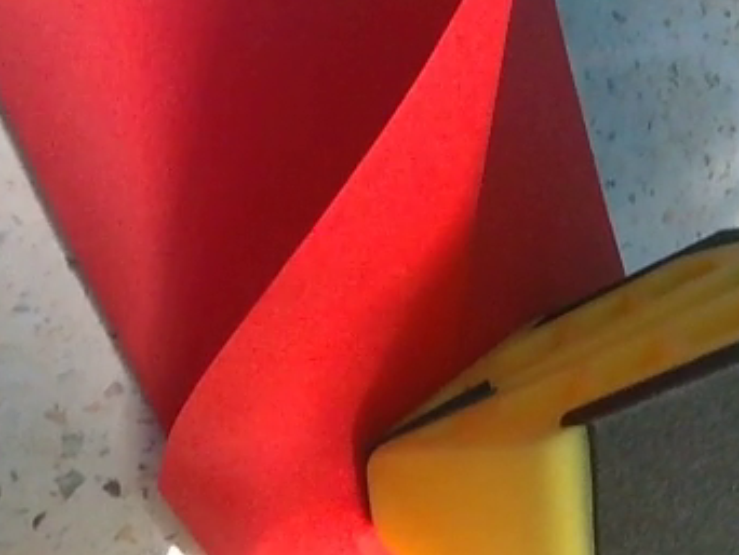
Check whether the spot at x=472, y=134 lies at a greater depth than the paper at x=271, y=163. Answer: yes
In this picture, how far from the camera is the spot at x=35, y=275? Measure in m. Digits only. Answer: 0.092
Based on this photo, what's the distance between the spot at x=731, y=197 and the paper at x=271, y=163? Measure in m. Digits only. Answer: 0.126
camera to the spot at x=517, y=134 distance pls
Measure in m. Digits only. Answer: 0.146
Which of these is closer to the viewer: the spot at x=731, y=197 or the spot at x=344, y=80? Answer: spot at x=344, y=80
